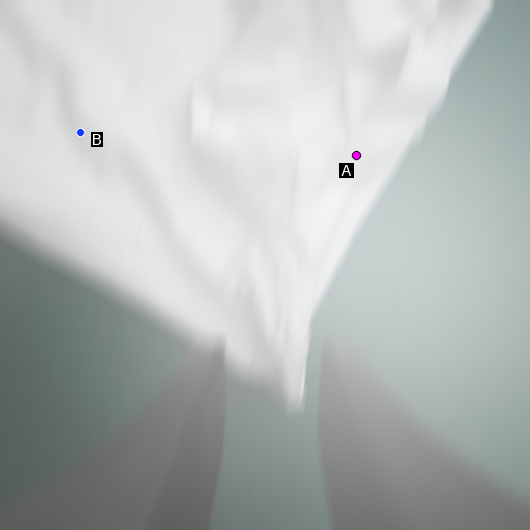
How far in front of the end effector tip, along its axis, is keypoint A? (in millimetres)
around 164 mm
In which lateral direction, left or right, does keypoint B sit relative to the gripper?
left
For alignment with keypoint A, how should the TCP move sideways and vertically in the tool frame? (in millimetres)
43 mm right and 17 mm up
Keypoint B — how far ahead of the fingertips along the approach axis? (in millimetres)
around 196 mm
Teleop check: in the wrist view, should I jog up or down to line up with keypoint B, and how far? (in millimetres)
22 mm up
